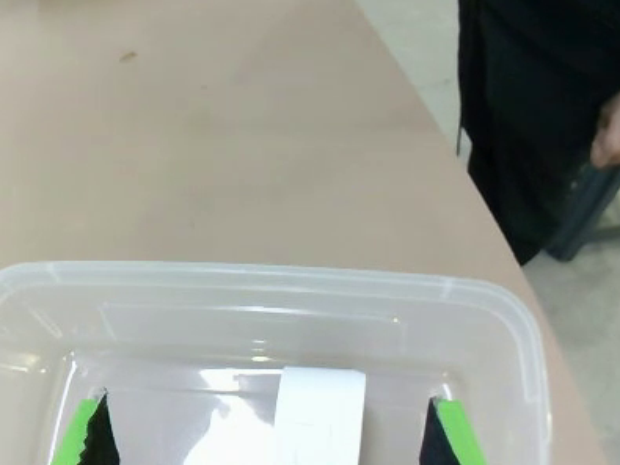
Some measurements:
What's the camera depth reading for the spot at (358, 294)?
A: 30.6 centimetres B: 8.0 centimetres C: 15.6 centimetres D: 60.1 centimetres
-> A
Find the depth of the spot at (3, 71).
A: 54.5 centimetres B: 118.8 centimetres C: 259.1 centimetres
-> A
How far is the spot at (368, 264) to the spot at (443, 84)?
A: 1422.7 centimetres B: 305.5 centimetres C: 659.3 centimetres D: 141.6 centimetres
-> D
